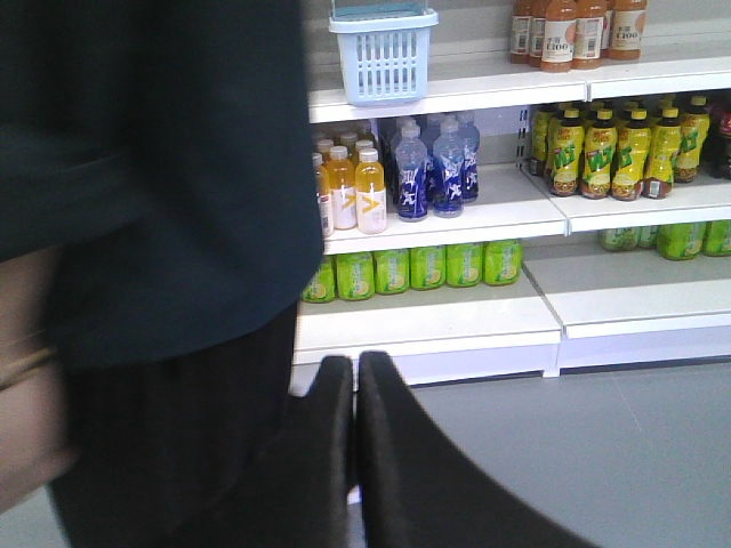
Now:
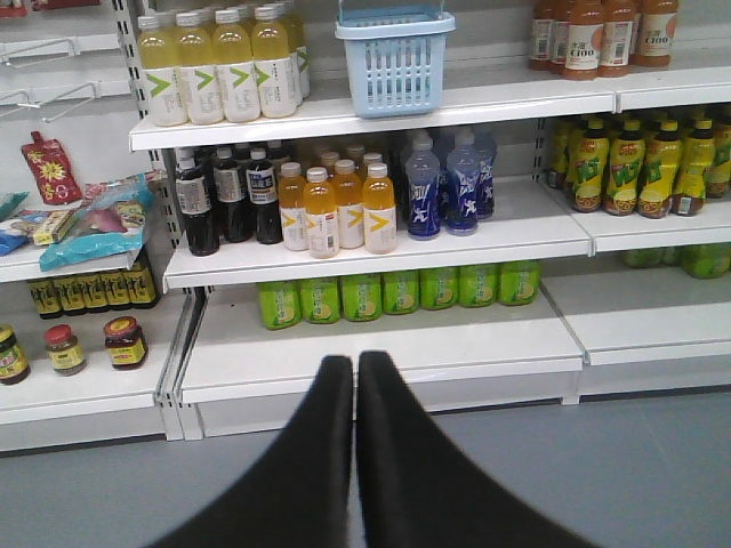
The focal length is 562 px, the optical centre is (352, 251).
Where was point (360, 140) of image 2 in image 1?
[352, 128]
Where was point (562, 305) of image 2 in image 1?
[543, 285]
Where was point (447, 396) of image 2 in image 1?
[437, 369]
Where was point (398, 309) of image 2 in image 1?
[389, 289]
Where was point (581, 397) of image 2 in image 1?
[562, 370]
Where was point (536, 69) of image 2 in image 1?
[516, 62]
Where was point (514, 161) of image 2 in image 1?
[498, 150]
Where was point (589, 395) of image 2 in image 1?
[569, 368]
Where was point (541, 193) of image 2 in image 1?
[524, 180]
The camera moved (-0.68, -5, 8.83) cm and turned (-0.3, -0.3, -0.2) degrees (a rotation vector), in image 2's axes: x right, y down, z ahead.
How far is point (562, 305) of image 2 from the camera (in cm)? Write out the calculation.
Match in image 1: (543, 285)
Lens distortion: small
With the camera's turn undone = (543, 285) rotated by (0.3, 0.3, 0.2) degrees = (546, 283)
Disparity in y = 283 - 305 = -22 px
Pixels from centre = 283 - 251 = 32 px
Depth = (focal length * move down - pixels from centre * move ahead) / disparity = (562 * (-5) - 32 * 8.83) / (-22) = (-2810 - 282.56) / (-22) = -3092.56 / (-22) = 140.6 cm
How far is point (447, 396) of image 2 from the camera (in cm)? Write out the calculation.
Match in image 1: (437, 369)
Lens distortion: small
With the camera's turn undone = (437, 369) rotated by (0.3, 0.3, 0.2) degrees = (440, 366)
Disparity in y = 366 - 396 = -30 px
Pixels from centre = 366 - 251 = 115 px
Depth = (focal length * move down - pixels from centre * move ahead) / disparity = (562 * (-5) - 115 * 8.83) / (-30) = (-2810 - 1015.45) / (-30) = -3825.45 / (-30) = 127.5 cm
